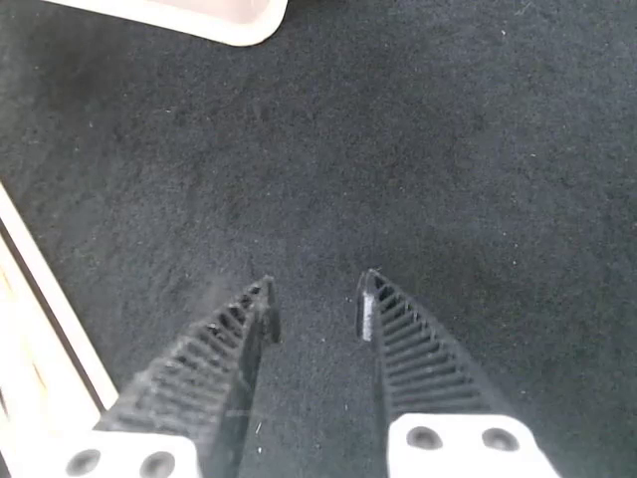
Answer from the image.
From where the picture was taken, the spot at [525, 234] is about 17.7 cm away.
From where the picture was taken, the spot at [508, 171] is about 18.0 cm away.
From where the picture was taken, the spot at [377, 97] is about 18.6 cm away.
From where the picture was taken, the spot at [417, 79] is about 18.6 cm away.
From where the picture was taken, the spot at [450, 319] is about 17.4 cm away.
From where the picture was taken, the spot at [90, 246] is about 18.1 cm away.
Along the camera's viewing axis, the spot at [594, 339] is 17.2 cm out.
